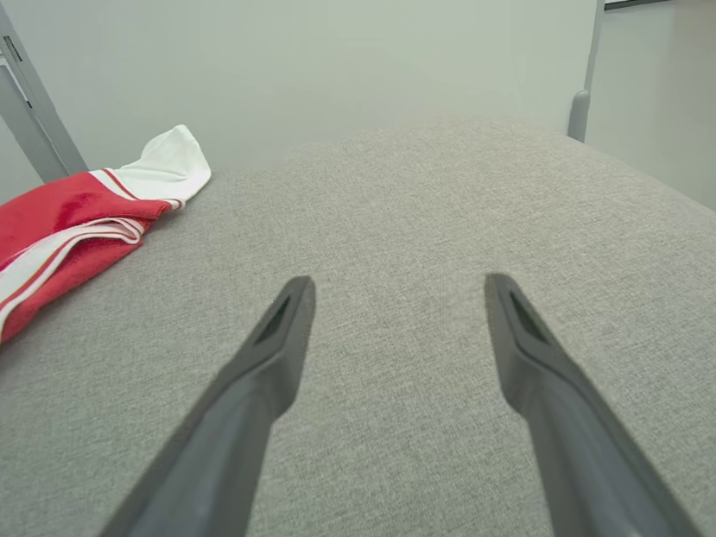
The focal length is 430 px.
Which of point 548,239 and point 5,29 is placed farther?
point 5,29

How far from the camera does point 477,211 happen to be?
31.9 centimetres

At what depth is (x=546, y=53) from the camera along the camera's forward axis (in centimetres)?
80.0

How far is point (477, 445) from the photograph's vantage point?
0.616 feet

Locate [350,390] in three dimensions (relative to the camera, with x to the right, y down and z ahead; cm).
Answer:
(-0.3, 6.1, 21.4)

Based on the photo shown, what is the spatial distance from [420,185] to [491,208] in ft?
0.220

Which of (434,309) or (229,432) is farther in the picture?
(434,309)

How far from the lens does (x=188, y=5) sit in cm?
61.9

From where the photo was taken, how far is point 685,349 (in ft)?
0.694

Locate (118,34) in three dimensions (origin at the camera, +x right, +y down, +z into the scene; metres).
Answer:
(-0.349, -0.341, 0.620)

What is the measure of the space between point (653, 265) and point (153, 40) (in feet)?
2.321

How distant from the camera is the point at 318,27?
679mm

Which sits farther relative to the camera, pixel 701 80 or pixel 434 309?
pixel 701 80

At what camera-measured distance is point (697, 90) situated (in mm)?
1698

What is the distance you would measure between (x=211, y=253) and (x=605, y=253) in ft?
0.883

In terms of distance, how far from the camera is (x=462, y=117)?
0.497m

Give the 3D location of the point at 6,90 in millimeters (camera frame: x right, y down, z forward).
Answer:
(-515, -262, 626)

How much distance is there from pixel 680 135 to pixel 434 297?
1.660 m

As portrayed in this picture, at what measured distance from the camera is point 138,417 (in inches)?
8.50

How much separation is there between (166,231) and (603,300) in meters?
0.313

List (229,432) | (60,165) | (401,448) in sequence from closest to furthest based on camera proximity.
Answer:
1. (229,432)
2. (401,448)
3. (60,165)

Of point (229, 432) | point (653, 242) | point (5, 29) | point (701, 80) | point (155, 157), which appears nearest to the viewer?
point (229, 432)

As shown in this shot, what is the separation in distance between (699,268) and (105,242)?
0.399 m
